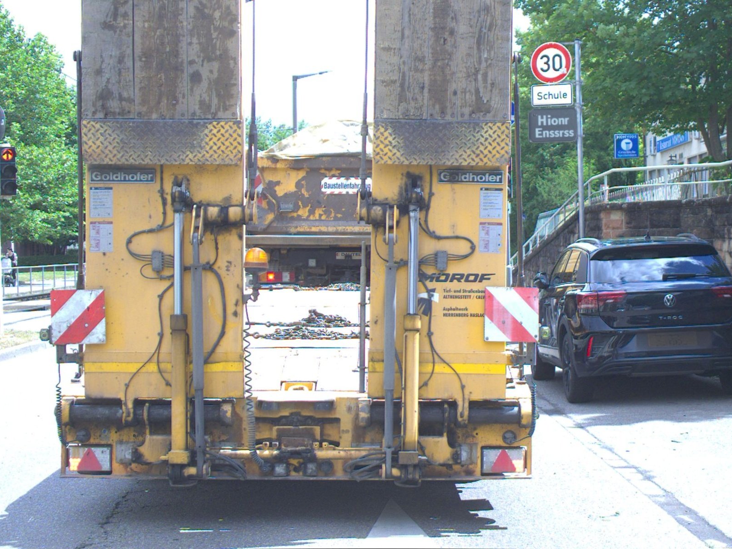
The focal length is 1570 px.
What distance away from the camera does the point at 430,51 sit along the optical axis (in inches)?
319

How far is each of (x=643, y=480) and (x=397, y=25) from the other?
381 centimetres

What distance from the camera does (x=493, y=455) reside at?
8.43 m

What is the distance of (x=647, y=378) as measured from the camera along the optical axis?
14.5m

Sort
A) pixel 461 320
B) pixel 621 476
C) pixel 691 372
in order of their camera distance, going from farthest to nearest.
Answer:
pixel 691 372 → pixel 621 476 → pixel 461 320

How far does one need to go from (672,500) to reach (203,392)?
307cm

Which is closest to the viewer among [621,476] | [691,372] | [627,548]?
[627,548]

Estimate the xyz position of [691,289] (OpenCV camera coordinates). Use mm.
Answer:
(2980, 133, 14333)

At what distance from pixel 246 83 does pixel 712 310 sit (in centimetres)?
746

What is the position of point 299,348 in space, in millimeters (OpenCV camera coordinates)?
(-433, 479, 10256)

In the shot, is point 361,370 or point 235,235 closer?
point 235,235

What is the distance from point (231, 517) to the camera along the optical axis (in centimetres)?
885

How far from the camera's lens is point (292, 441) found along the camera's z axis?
8.57 m

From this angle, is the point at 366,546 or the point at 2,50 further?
the point at 2,50

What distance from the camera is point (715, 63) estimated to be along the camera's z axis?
78.2 feet

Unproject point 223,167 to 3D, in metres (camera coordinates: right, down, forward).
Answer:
(-0.74, -0.55, 8.15)

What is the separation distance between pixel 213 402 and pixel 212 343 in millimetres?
318

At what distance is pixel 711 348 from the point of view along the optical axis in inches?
565

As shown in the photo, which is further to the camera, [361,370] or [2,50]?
[2,50]

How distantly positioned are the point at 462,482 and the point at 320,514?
97cm

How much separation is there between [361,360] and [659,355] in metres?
5.62

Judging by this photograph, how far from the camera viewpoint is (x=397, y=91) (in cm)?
811

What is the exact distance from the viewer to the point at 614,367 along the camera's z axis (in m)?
14.3
